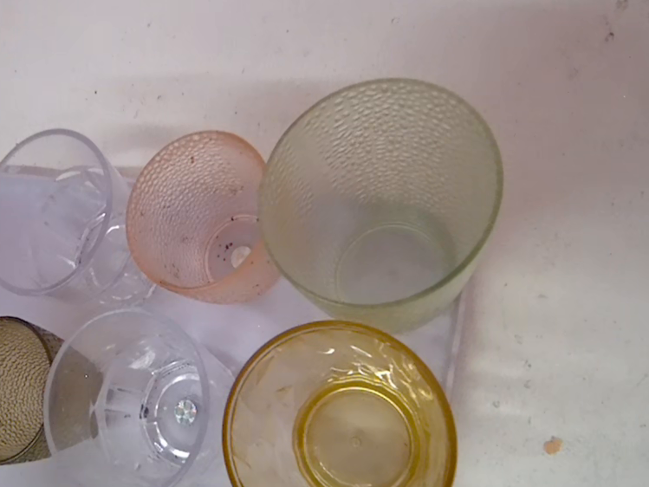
- Need depth of the spot at (x=309, y=42) from the camera. I need it in centimetres.
= 37.9
- Is the spot at (x=204, y=142) more distant from the camera than 70 cm?
= no
- Which is farther out, the spot at (x=363, y=35) or the spot at (x=535, y=333)?
= spot at (x=363, y=35)
- Tell me the distance from the camera to the spot at (x=469, y=321). I need it in centimetres.
= 31.9
